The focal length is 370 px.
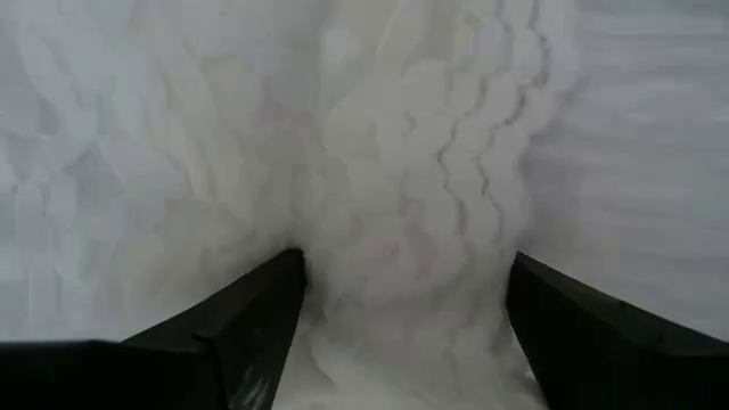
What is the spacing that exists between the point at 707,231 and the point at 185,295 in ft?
0.45

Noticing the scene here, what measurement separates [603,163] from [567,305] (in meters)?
0.04

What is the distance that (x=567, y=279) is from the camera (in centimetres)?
8.5

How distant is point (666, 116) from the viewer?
8.6 cm

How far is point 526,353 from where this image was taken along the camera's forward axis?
0.10 m

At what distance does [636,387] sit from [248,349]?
0.07 meters

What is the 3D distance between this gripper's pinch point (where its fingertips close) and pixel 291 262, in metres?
0.03

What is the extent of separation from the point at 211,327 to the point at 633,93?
0.10 meters

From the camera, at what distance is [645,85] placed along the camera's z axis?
3.35 inches

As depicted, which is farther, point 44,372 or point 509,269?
point 509,269

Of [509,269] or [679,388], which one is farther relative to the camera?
[509,269]

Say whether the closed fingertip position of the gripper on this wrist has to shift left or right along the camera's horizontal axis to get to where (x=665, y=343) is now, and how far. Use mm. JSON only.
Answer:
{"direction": "right", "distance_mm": 39}

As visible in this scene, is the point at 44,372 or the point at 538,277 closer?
the point at 44,372

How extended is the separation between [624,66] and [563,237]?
0.04 meters

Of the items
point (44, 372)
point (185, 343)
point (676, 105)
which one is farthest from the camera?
point (676, 105)

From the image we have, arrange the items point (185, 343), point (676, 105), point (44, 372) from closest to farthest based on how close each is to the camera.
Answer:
point (44, 372), point (185, 343), point (676, 105)

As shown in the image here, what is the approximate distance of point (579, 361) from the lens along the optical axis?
7.8cm

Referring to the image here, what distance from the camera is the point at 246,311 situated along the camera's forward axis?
7.6cm

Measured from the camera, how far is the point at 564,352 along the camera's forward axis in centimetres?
8.3

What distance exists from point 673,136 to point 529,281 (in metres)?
0.05

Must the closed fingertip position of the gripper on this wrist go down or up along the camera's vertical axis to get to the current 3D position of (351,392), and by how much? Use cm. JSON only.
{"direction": "down", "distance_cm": 3.6}

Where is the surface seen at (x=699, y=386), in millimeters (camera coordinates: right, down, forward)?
(48, 26, 53)

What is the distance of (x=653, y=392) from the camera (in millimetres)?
60

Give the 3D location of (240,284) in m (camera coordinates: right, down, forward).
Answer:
(-0.028, 0.017, 0.081)

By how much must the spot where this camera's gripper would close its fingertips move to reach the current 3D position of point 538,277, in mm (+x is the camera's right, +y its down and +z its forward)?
(31, -1, -20)

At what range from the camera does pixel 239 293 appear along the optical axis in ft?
0.26

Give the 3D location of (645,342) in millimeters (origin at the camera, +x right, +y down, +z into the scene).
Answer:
(48, 23, 62)
